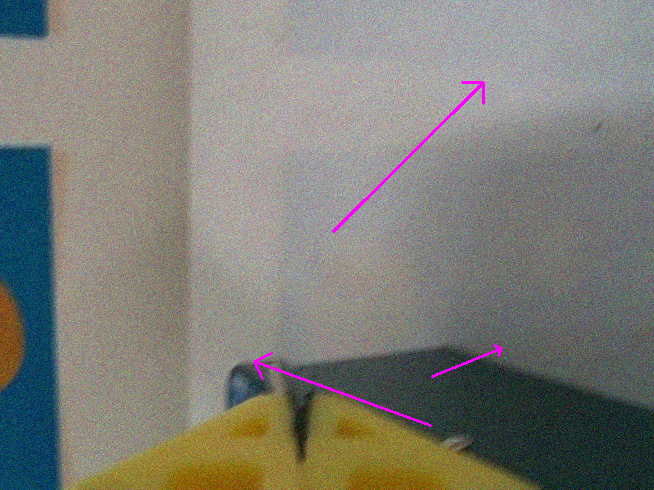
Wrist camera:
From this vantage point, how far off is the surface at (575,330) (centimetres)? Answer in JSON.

{"result_cm": 16.4}

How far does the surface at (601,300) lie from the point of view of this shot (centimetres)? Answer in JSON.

{"result_cm": 15.6}

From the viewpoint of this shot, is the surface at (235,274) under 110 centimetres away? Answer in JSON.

{"result": true}

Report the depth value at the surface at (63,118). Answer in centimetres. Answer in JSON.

{"result_cm": 60.5}

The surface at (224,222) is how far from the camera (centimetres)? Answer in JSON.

{"result_cm": 47.6}

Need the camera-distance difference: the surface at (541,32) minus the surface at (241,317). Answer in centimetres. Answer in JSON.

{"result_cm": -27.7}

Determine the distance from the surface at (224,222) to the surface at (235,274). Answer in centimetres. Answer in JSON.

{"result_cm": 4.7}

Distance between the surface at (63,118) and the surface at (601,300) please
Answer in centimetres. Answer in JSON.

{"result_cm": 57.7}

